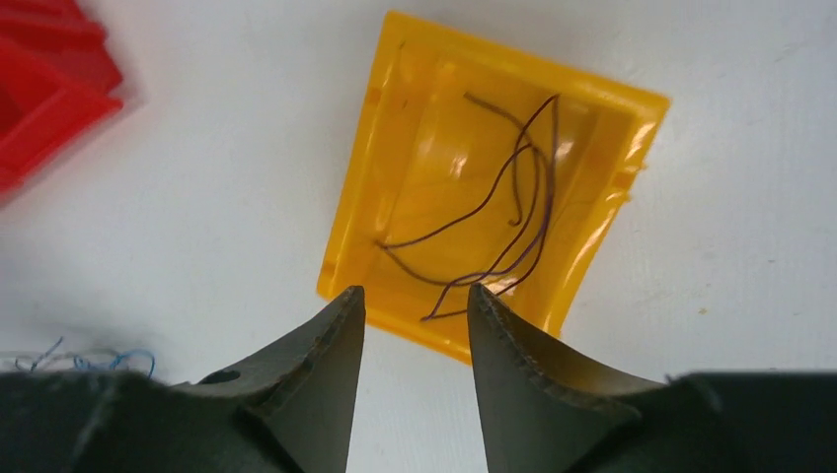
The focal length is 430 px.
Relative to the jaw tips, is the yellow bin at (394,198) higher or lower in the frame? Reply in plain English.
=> In the frame, the yellow bin at (394,198) appears higher than the jaw tips.
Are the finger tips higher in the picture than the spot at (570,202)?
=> No.
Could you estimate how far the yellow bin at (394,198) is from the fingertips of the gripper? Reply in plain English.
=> Roughly 12.6 cm.
